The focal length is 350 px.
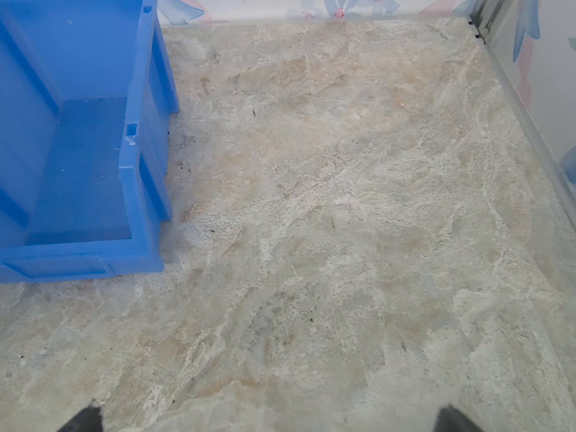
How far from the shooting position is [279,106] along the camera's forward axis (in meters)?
0.429

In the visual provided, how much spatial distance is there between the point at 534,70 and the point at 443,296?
36.5 cm

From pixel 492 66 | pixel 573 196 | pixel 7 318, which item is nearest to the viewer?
pixel 7 318

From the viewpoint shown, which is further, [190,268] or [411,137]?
[411,137]

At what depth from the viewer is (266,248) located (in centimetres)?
33.6

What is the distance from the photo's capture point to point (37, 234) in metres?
0.332

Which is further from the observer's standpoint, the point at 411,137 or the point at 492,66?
the point at 492,66

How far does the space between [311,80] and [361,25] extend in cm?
13.4

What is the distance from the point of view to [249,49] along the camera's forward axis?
0.478 meters

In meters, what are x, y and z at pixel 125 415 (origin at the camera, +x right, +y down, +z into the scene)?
(-0.125, 0.144, 0.262)

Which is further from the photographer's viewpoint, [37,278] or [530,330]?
[530,330]

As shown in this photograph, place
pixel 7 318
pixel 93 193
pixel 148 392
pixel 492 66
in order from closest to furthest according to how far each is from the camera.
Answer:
pixel 148 392 → pixel 7 318 → pixel 93 193 → pixel 492 66

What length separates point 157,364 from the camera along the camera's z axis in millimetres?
281

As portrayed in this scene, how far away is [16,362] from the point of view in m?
0.277

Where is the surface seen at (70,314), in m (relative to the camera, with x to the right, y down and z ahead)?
(-0.189, 0.080, 0.298)

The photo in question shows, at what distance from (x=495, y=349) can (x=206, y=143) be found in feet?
1.118

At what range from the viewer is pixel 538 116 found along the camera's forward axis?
1.612 ft

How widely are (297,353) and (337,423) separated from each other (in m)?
0.057

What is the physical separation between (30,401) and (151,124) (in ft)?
0.768

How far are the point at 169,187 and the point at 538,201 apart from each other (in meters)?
0.391

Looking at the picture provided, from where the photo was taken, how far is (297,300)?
0.312 meters

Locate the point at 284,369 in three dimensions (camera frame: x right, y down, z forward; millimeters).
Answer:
(-3, 118, 284)

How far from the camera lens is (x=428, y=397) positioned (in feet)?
0.912
